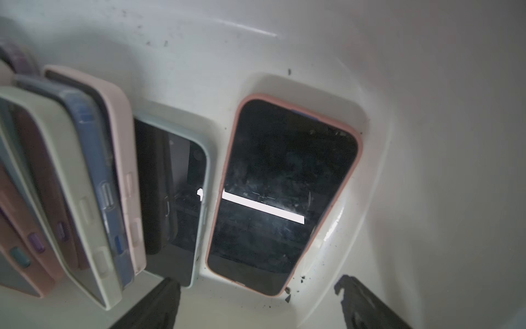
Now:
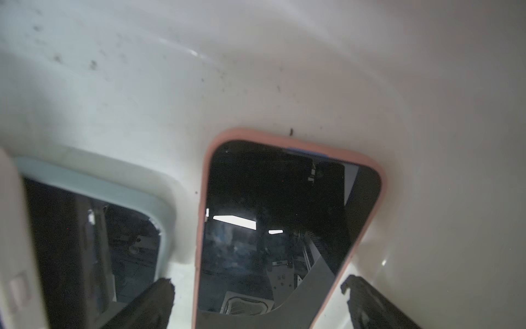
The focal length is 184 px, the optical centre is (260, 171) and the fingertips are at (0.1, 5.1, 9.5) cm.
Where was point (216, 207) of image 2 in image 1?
[239, 146]
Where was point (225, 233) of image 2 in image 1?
[242, 167]
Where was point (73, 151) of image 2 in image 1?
[155, 104]
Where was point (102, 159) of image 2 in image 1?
[171, 108]
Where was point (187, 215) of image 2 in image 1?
[220, 146]
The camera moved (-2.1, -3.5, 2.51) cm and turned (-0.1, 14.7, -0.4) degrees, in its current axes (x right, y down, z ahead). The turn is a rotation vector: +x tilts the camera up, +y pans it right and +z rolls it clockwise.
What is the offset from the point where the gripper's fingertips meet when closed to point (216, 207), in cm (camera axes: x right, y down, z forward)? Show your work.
Match in image 1: (239, 146)
Lens distortion: small
With the camera's turn undone = (239, 146) rotated by (0.1, -14.7, 0.4) degrees = (189, 144)
Parallax in y = 144 - 207 = -63 px
Pixels from centre = 144 - 171 = -27 px
Depth = (focal length × move down - pixels from centre × move ahead) / parallax = (184 × (-3.5) - (-27) × 2.51) / (-63) = (-644 - (-67.77)) / (-63) = -576.23 / (-63) = 9.1 cm
Right of the camera ≈ -2.2 cm
Down from the camera ≈ 1.6 cm
From the fingertips = (right, down, depth) - fingertips = (-2.2, 1.6, 9.1) - (0.1, 5.1, 9.5) = (-2.3, -3.5, -0.4) cm
Between the fingers? no
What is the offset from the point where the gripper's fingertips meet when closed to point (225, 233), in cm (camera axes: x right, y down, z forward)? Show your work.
Match in image 1: (242, 167)
Lens distortion: small
With the camera's turn undone = (242, 167) rotated by (0.1, -14.7, 0.4) degrees = (192, 166)
Parallax in y = 166 - 233 = -67 px
Pixels from centre = 166 - 171 = -5 px
Depth = (focal length × move down - pixels from centre × move ahead) / parallax = (184 × (-3.5) - (-5) × 2.51) / (-67) = (-644 - (-12.55)) / (-67) = -631.45 / (-67) = 9.4 cm
Right of the camera ≈ -1.8 cm
Down from the camera ≈ 2.9 cm
From the fingertips = (right, down, depth) - fingertips = (-1.8, 2.9, 9.4) - (0.1, 5.1, 9.5) = (-1.9, -2.2, -0.1) cm
Between the fingers? no
